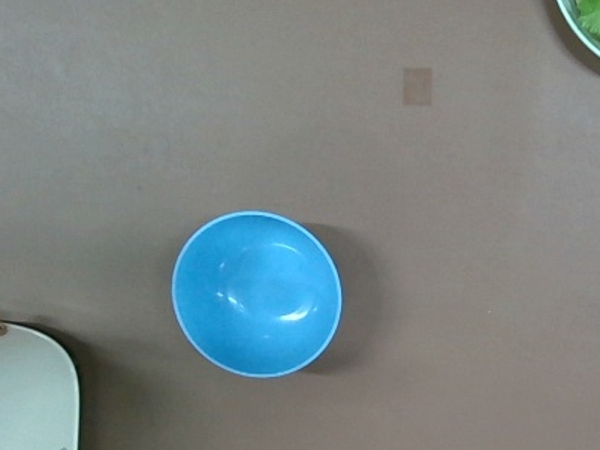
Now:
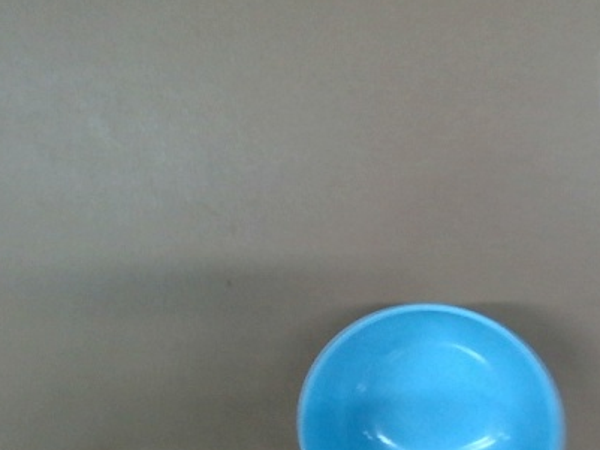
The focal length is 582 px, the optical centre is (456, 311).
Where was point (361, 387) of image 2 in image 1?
[218, 265]
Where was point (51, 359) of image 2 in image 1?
[1, 226]
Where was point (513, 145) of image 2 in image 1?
[340, 119]
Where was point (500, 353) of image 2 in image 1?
[314, 254]
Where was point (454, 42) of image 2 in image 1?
[306, 46]
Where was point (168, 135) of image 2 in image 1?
[105, 79]
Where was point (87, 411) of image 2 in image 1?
[25, 267]
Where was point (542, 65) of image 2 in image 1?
[362, 69]
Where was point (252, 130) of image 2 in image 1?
[164, 84]
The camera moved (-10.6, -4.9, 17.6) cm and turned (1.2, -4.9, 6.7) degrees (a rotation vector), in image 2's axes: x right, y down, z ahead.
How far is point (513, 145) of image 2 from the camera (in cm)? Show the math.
In image 1: (340, 119)
Lens distortion: small
With the camera's turn undone = (340, 119) rotated by (-1.2, 4.9, -6.7) degrees = (371, 147)
Disparity in x = 371 - 513 = -142 px
Pixels from centre = 371 - 456 = -85 px
Depth = (focal length * move right - pixels from centre * move ahead) / disparity = (582 * (-10.6) - (-85) * 17.6) / (-142) = (-6169.2 - (-1496)) / (-142) = -4673.2 / (-142) = 32.9 cm
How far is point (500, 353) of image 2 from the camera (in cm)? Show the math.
In image 1: (314, 254)
Lens distortion: small
With the camera's turn undone = (314, 254) rotated by (-1.2, 4.9, -6.7) degrees = (361, 281)
Disparity in x = 361 - 500 = -139 px
Pixels from centre = 361 - 456 = -95 px
Depth = (focal length * move right - pixels from centre * move ahead) / disparity = (582 * (-10.6) - (-95) * 17.6) / (-139) = (-6169.2 - (-1672)) / (-139) = -4497.2 / (-139) = 32.4 cm
